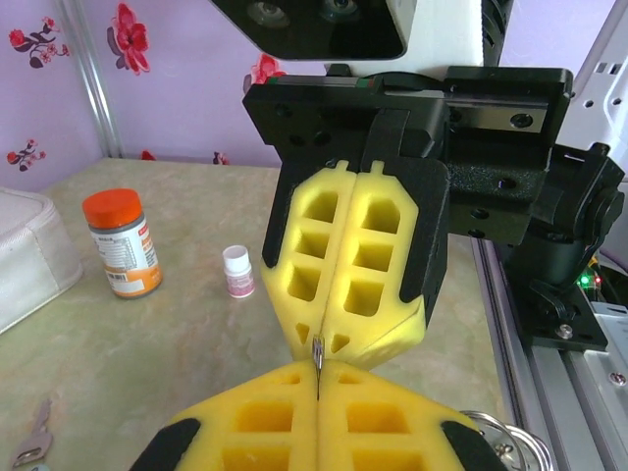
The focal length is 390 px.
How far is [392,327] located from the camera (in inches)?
4.04

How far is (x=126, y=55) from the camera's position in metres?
0.73

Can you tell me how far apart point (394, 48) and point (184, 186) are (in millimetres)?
615

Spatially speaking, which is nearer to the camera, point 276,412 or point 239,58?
point 276,412

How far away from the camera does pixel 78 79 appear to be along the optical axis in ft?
2.44

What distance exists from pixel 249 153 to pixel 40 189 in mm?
385

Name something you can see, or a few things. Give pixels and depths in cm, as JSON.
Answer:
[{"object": "tiny white bottle", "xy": [237, 272], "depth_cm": 39.6}, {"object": "orange-capped bottle", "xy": [121, 244], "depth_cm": 37.7}]

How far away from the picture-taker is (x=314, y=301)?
0.368ft

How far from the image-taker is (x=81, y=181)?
2.301 ft

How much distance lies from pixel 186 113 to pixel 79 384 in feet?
1.91

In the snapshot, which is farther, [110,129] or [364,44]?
[110,129]

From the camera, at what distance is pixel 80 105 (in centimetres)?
75.6

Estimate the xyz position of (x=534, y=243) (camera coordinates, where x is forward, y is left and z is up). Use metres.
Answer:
(0.369, -0.212, -0.008)

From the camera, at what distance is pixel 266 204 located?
0.60 meters

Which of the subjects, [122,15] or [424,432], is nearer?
[424,432]

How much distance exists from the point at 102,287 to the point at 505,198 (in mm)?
432

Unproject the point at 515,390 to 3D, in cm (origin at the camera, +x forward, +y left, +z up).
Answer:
(31.4, -16.6, -12.7)

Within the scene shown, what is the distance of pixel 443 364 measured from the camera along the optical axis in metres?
0.33
